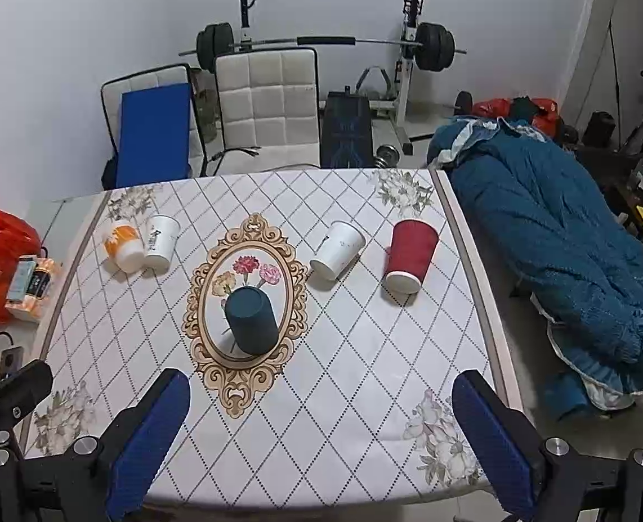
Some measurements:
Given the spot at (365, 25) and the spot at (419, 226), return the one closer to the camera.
The spot at (419, 226) is nearer.
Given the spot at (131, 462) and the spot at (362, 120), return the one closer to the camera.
The spot at (131, 462) is nearer.
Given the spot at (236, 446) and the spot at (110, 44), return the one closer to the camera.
The spot at (236, 446) is nearer.
